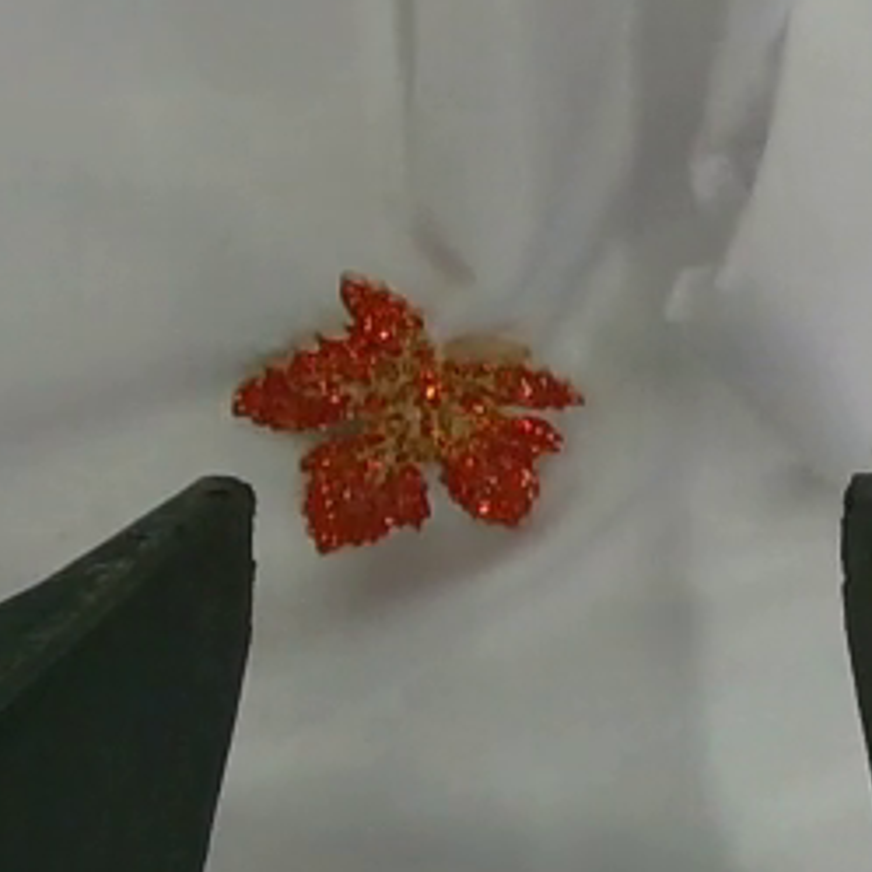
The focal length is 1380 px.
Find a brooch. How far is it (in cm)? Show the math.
Pixel: (407, 414)
Edge pixels: (258, 376), (534, 503)
Size in pixels = √((534 - 258)² + (503 - 376)²) = 304 px
Physical size ≈ 4.2 cm
Distance from the camera = focal length · physical size / size in pixels = 1380 · 4.2 / 304 = 19.1 cm
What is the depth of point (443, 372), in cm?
18.6
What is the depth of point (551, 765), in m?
0.20
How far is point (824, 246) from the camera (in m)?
0.20
